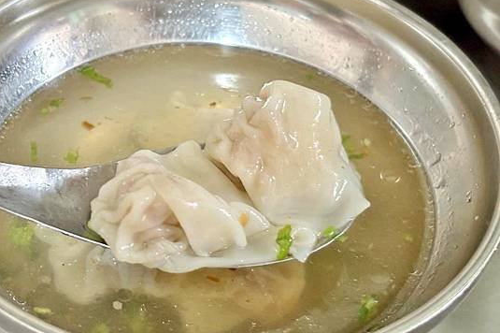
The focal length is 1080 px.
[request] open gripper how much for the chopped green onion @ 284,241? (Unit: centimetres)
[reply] 0.5 centimetres
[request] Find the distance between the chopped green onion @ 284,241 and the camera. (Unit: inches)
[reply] 12.5 inches
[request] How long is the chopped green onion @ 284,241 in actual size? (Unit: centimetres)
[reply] 1.0 centimetres
